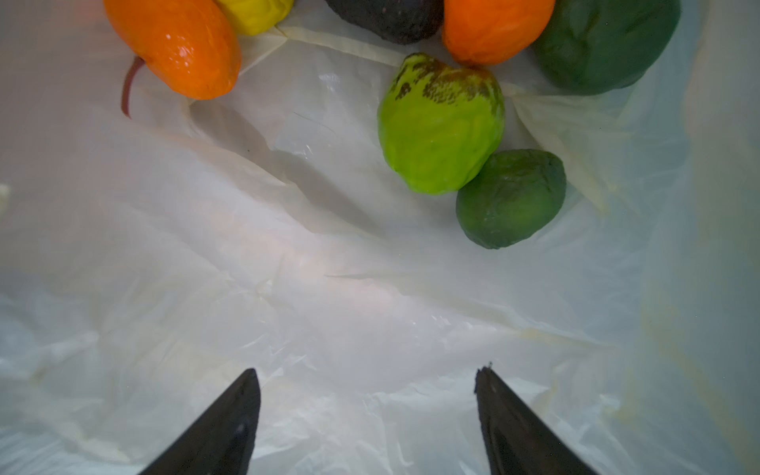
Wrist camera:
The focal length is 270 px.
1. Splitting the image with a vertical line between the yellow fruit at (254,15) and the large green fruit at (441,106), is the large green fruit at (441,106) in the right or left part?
right
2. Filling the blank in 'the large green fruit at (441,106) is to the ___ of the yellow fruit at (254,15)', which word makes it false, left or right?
left
